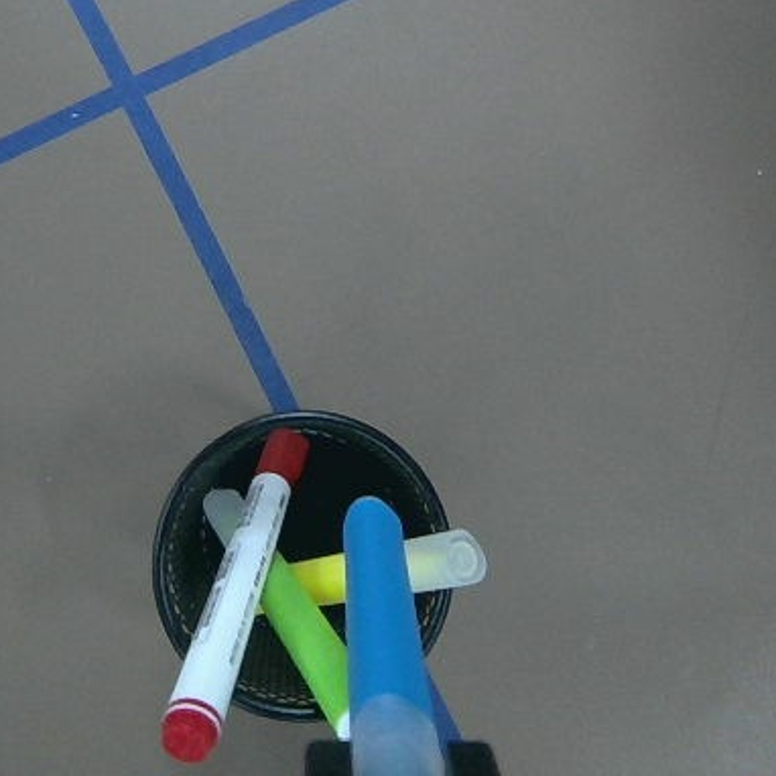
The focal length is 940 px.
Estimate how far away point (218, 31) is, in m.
0.41
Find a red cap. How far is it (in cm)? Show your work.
Position in the image: (187, 726)
Edges: (163, 734), (218, 734)
Span in pixels = 218 - 163 = 55 px
Real span ≈ 1.3 cm
Depth = focal length · real span / span in pixels = 940 · 1.3 / 55 = 22.2 cm
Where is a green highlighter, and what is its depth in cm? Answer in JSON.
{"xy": [297, 618], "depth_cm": 28.7}
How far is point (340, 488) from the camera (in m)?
0.37
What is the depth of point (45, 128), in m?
0.40
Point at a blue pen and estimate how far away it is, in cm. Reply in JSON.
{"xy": [395, 736], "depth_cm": 14.7}
